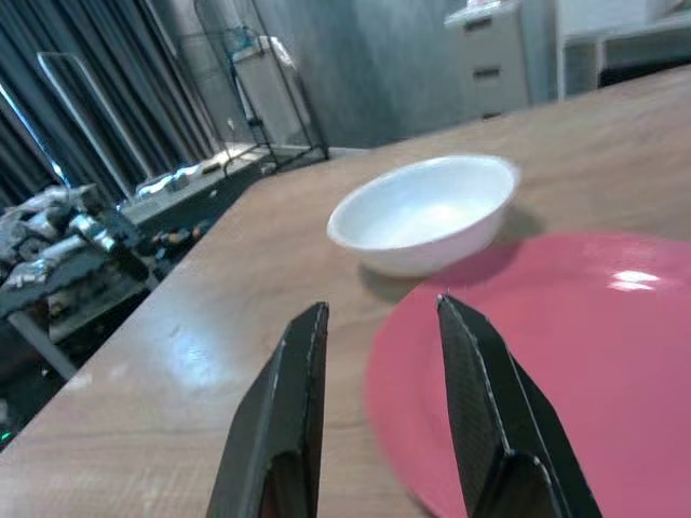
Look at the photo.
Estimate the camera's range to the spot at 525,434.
About 6.6 cm.
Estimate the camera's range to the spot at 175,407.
About 30.6 cm.
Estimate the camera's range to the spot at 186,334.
About 39.1 cm.
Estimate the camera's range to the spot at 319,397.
About 7.9 cm.
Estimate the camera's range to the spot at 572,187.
About 37.1 cm.
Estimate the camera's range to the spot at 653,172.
About 35.1 cm.
